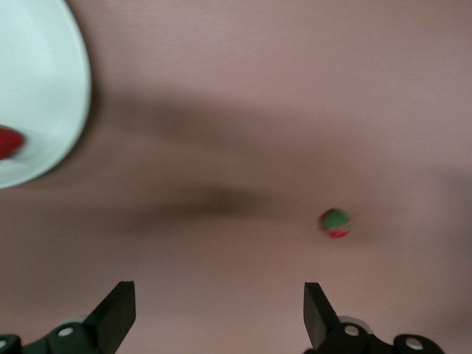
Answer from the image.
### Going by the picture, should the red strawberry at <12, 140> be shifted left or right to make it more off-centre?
left

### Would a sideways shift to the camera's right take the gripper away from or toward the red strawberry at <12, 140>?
away from

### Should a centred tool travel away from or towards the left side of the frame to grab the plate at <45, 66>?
towards

